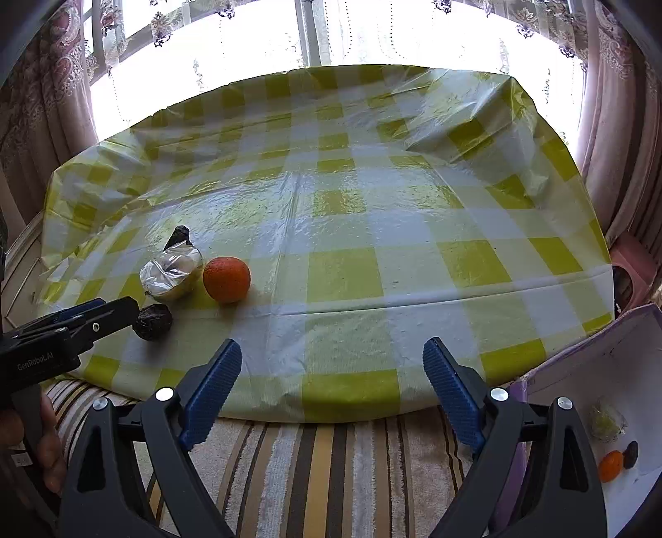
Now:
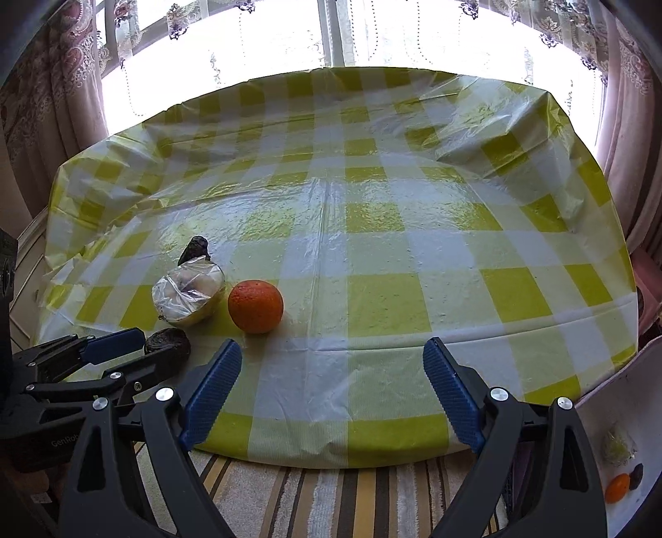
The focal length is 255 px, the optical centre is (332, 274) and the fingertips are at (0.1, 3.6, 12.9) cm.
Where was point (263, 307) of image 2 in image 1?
[231, 278]
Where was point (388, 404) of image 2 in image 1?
[341, 360]
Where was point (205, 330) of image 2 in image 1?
[185, 304]
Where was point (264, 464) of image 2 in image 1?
[231, 418]
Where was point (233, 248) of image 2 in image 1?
[212, 236]
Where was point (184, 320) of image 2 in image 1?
[167, 294]
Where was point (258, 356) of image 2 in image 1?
[229, 323]
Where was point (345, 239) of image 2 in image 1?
[310, 222]
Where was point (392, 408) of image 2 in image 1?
[345, 363]
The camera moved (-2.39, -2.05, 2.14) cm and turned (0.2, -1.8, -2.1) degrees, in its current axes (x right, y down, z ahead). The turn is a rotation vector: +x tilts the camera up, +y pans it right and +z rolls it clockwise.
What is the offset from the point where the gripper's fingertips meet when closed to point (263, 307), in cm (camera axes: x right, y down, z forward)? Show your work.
In image 1: (231, 278)
Lens distortion: small
With the camera's turn undone = (231, 278) rotated by (-0.2, 1.8, 2.1) degrees = (240, 275)
Shift in y = 275 - 307 = -32 px
Pixels from centre = 275 - 274 = 1 px
Depth = (focal length * move down - pixels from centre * move ahead) / shift = (255 * (-2.05) - 1 * 2.14) / (-32) = (-522.75 - 2.14) / (-32) = -524.89 / (-32) = 16.4 cm
Right of the camera ~ -4.6 cm
Down from the camera ~ 2.1 cm
From the fingertips = (right, down, depth) - fingertips = (-4.6, 2.1, 16.4) - (0.1, 3.6, 12.9) = (-4.7, -1.5, 3.5) cm
Is that point where the fingertips would close? no
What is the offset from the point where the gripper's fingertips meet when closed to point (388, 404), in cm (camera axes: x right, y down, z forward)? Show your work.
In image 1: (341, 360)
Lens distortion: too large to triangulate
Depth ~ 13.0 cm
Right of the camera ~ 3.2 cm
Down from the camera ~ 7.4 cm
From the fingertips = (right, down, depth) - fingertips = (3.2, 7.4, 13.0) - (0.1, 3.6, 12.9) = (3.1, 3.8, 0.1) cm
Is that point where the fingertips would close? no
